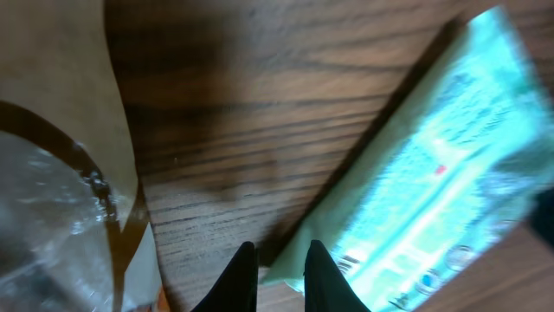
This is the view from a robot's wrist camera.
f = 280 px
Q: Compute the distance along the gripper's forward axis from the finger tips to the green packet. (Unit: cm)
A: 2.6cm
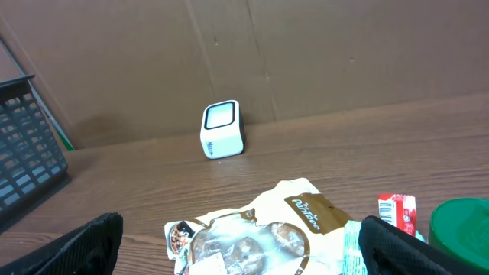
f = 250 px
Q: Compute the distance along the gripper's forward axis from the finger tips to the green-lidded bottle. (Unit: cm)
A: 6.2cm
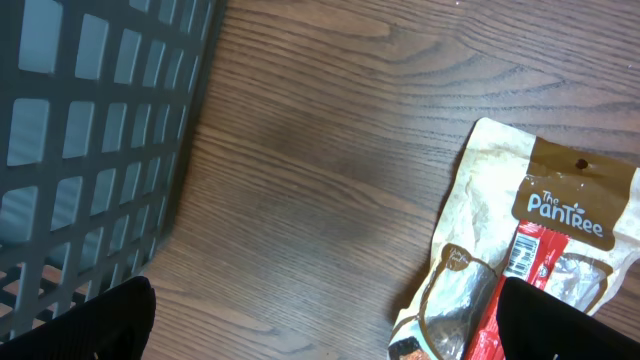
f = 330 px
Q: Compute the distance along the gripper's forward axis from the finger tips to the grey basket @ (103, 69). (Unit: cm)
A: 7.7cm
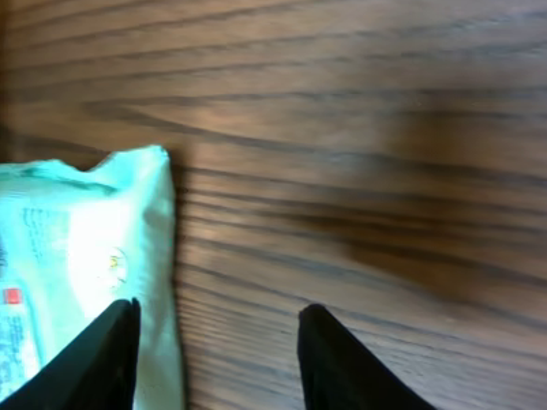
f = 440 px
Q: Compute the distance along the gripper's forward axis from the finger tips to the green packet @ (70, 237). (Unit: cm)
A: 3.0cm
